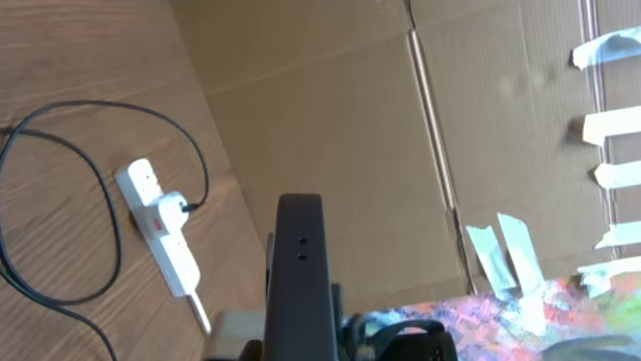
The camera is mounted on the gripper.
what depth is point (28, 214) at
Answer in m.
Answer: 0.449 m.
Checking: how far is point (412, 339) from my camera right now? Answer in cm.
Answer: 27.6 cm.
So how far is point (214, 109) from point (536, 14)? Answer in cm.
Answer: 65.5 cm.
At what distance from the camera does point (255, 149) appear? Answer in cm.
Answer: 100.1 cm.
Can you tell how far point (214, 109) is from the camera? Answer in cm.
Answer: 97.9 cm.
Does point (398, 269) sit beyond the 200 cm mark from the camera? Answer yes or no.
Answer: No.
